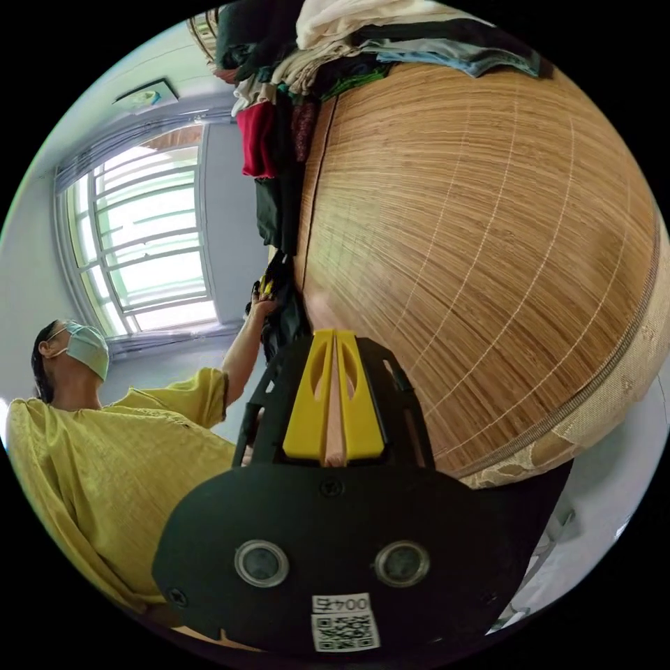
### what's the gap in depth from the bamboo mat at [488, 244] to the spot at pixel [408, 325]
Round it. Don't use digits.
eleven centimetres

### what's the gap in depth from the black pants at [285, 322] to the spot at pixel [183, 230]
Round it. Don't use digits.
sixty-nine centimetres

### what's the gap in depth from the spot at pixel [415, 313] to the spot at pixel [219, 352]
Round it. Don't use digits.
two hundred fourteen centimetres

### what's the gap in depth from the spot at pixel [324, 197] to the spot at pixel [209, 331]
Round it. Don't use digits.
one hundred ninety-six centimetres

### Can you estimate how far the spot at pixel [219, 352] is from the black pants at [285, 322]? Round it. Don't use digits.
two hundred eighteen centimetres

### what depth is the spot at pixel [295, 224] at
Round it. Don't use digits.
fifty-five centimetres

